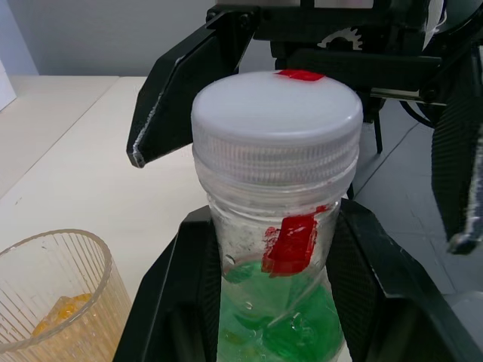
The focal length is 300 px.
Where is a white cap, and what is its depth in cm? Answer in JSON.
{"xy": [275, 133], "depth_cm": 5.4}
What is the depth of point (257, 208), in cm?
6.1
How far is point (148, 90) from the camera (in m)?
0.080
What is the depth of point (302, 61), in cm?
10.7
